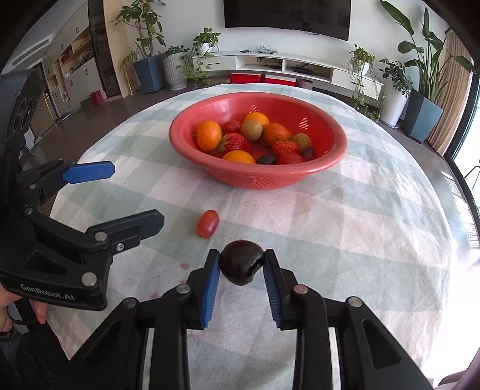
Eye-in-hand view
To move the red colander bowl seen at (330, 165) farther from the frame's centre, would a left or right pan of the camera help?
left
If a depth image from this camera shows near things brighter, would the small red oblong tomato seen at (207, 223) appear brighter than the dark purple plum seen at (241, 265)?
no
